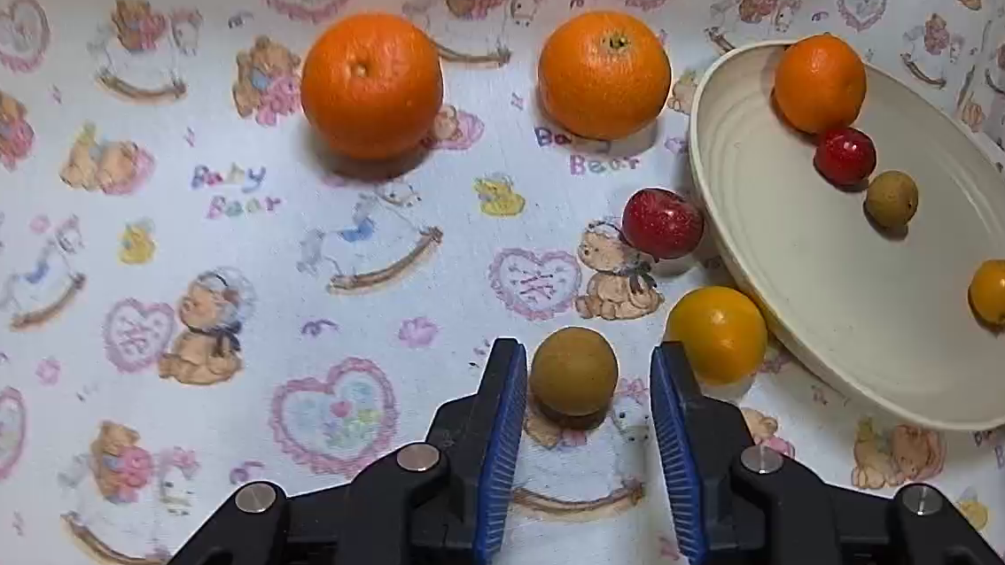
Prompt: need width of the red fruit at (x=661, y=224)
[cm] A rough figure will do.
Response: ~3 cm

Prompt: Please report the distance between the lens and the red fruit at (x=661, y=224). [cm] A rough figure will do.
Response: ~17 cm

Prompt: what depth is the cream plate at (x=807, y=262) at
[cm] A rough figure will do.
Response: ~19 cm

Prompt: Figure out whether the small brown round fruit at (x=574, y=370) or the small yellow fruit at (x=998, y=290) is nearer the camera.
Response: the small brown round fruit

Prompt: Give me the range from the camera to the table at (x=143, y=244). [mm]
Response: ~141 mm

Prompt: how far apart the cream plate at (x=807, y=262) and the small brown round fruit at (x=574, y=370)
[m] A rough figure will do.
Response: ~0.11 m

